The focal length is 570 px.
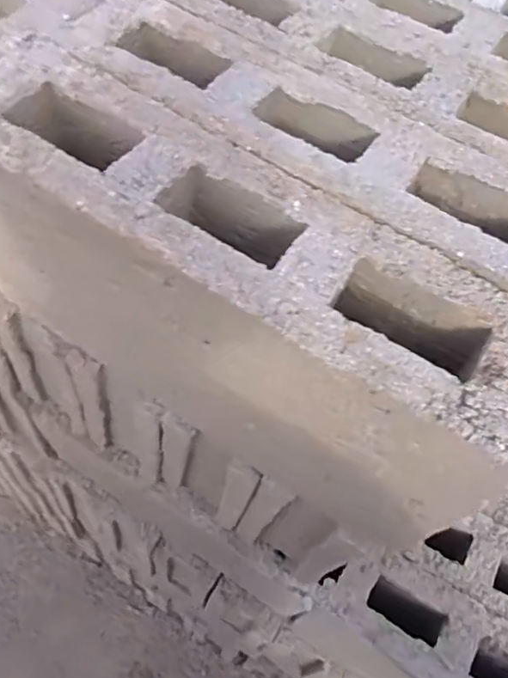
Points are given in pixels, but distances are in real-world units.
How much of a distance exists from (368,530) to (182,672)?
105.4 centimetres

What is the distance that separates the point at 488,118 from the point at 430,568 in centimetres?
47.5

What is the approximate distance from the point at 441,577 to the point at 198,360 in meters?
0.433

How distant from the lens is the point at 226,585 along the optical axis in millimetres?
817

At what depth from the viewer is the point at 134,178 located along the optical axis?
32.3cm

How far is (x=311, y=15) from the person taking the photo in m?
0.435

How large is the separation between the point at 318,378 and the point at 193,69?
0.833 ft

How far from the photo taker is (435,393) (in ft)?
0.921

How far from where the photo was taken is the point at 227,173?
1.107 feet

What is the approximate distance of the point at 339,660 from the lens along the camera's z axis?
0.778 metres

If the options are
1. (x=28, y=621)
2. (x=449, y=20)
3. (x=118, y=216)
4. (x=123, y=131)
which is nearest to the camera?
(x=118, y=216)

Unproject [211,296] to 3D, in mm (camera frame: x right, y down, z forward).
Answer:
(-22, -23, 300)

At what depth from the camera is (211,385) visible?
39.6 cm

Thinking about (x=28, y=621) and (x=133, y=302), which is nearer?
(x=133, y=302)

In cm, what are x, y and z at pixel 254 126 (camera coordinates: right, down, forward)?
(0.1, -13.8, 36.1)

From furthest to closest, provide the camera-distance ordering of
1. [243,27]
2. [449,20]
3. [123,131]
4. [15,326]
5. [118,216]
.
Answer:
[15,326] > [449,20] > [243,27] > [123,131] > [118,216]

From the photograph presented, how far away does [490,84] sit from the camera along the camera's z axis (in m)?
0.419

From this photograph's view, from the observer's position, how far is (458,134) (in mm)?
380

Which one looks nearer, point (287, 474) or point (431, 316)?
point (431, 316)

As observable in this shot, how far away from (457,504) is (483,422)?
0.226 feet

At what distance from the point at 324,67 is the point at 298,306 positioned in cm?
20.9

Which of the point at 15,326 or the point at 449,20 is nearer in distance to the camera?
the point at 449,20

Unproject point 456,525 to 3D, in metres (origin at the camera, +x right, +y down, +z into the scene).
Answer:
(0.237, 0.216, 0.681)
